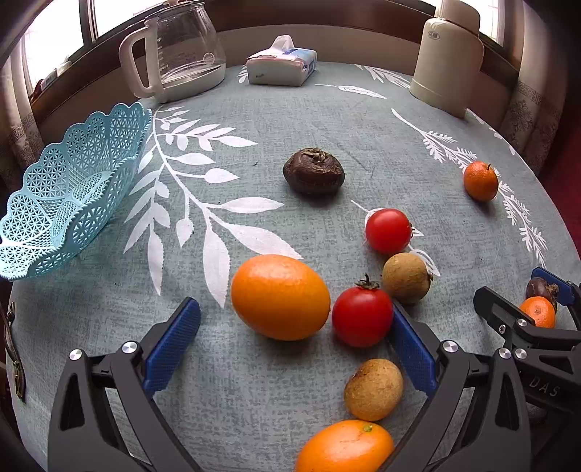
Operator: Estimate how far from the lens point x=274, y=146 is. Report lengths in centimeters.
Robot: The depth is 19.0 centimeters.
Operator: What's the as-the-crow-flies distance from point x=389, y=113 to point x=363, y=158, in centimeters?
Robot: Looks like 12.0 centimeters.
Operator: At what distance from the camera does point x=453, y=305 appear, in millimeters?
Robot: Estimated at 105 millimeters.
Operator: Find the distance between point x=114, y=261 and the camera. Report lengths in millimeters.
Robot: Somewhere near 124 millimeters.
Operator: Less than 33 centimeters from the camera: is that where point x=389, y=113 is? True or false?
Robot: True.
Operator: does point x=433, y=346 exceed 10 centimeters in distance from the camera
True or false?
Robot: False.
